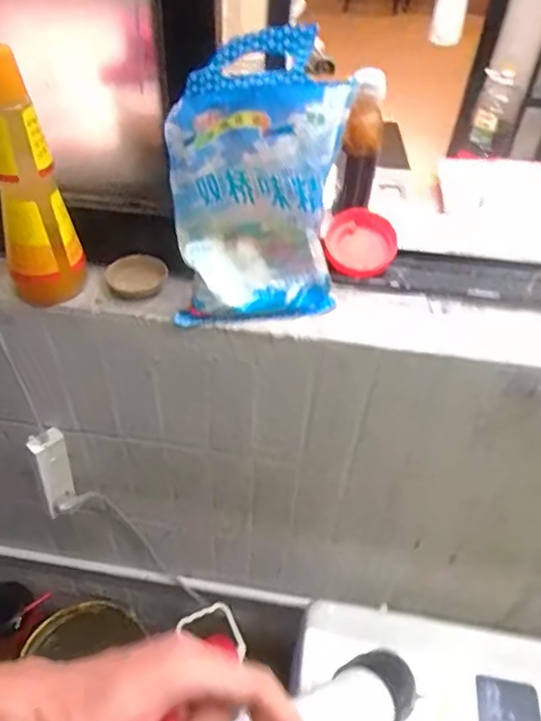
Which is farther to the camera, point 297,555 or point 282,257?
point 297,555

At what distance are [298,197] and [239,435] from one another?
376 mm

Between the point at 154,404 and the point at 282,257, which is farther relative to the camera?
the point at 154,404

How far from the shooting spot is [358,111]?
71.8 centimetres

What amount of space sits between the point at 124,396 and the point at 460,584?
69.4 cm

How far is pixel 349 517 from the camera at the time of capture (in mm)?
965

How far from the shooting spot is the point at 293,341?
2.281 ft

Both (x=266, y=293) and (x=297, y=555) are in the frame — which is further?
(x=297, y=555)

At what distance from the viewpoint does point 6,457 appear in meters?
1.002

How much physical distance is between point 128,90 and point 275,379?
0.404 m

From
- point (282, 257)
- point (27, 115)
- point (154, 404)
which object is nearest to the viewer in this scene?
point (27, 115)

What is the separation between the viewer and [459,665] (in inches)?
41.19

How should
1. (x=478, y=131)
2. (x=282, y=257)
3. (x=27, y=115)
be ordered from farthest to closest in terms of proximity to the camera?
(x=478, y=131)
(x=282, y=257)
(x=27, y=115)

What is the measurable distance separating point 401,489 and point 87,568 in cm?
70.9

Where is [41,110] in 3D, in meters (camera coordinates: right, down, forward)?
(-0.406, -0.442, 1.029)

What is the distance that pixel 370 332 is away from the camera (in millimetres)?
716

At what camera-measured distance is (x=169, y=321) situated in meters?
0.702

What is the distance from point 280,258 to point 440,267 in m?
0.244

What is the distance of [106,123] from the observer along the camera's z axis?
3.632 ft

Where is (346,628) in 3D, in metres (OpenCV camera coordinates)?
(0.138, 0.490, 1.073)

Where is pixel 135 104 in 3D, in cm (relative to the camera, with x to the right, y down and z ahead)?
(-17.2, -32.6, 74.7)

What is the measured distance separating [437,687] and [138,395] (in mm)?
729

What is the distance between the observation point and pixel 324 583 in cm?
114.3
